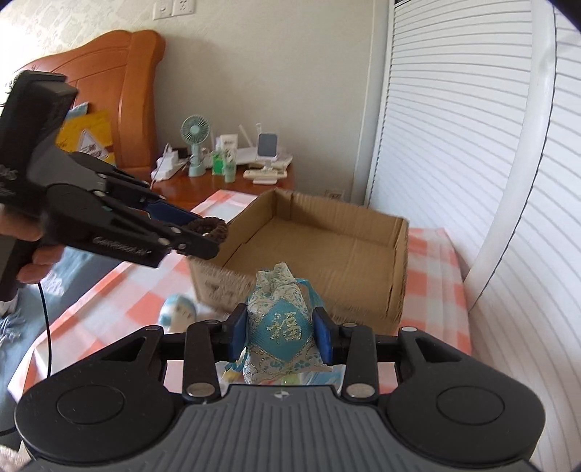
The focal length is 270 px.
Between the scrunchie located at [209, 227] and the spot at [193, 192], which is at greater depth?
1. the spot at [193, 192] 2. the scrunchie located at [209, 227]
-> 1.
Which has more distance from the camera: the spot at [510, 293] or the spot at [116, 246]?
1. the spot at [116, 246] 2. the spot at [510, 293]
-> 2.
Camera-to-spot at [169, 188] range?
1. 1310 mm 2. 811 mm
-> 2.
